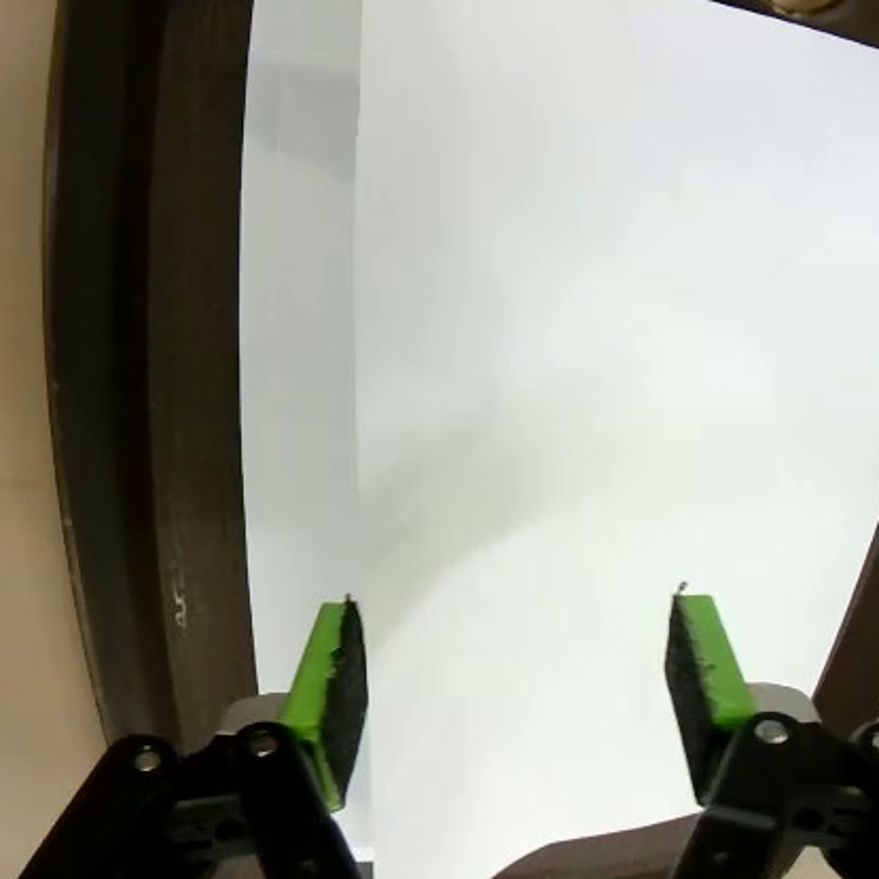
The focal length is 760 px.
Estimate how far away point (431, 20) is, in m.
0.165
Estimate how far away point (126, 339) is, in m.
0.172
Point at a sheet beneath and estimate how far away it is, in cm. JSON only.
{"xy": [293, 284], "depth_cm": 18.1}
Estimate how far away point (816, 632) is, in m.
0.287
